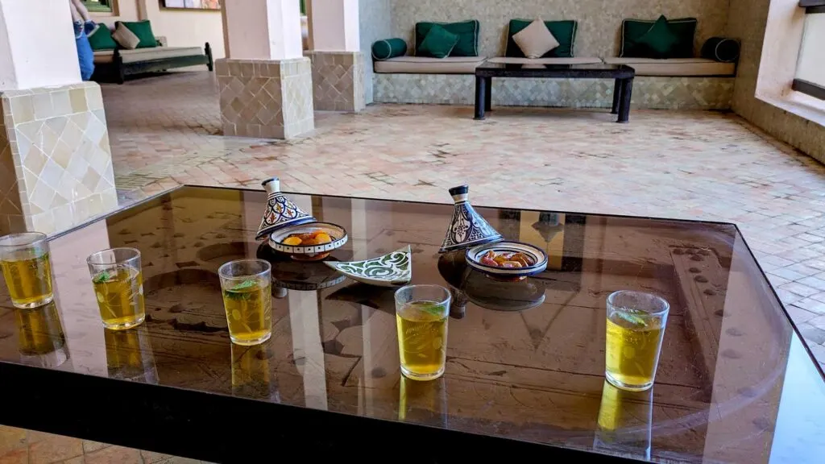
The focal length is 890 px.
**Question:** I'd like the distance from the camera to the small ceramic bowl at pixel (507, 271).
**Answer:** About 1.287 m from the camera.

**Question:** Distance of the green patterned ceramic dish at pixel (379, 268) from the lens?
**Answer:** It's about 1.323 m away.

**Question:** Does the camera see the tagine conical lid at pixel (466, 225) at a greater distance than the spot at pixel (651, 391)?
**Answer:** Yes.

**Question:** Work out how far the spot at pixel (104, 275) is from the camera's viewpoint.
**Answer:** It's roughly 1.160 m from the lens.

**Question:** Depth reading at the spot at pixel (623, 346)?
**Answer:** Maybe 1.024 m.

